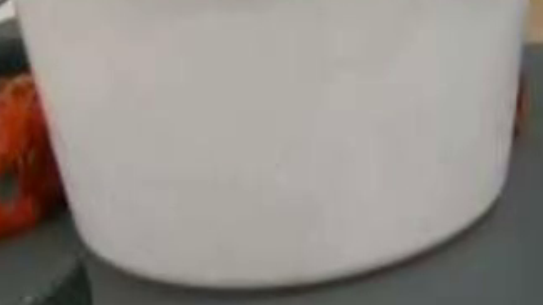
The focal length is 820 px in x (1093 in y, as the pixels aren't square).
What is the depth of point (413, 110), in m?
0.27
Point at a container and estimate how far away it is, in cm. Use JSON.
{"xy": [281, 79], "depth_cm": 25.1}
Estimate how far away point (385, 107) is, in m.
0.26
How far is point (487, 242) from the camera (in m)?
0.30
